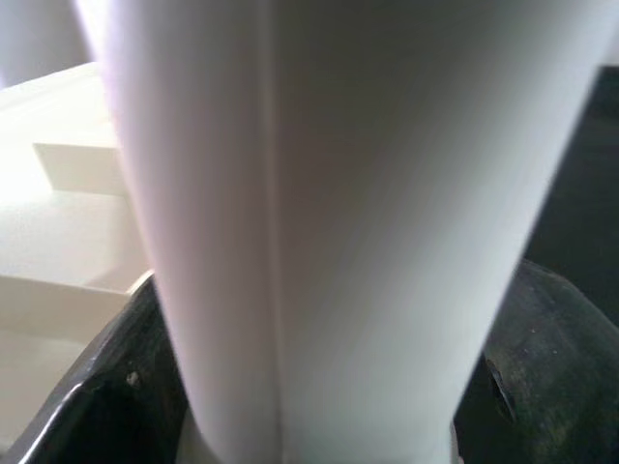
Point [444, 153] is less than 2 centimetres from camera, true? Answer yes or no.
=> No.
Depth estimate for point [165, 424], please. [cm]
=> Around 6 centimetres.
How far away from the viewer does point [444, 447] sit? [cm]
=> Around 6 centimetres.
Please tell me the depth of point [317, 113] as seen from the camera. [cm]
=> Around 4 centimetres.
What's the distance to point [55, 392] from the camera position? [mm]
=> Around 56 millimetres.
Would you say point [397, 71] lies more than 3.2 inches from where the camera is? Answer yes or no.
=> No.
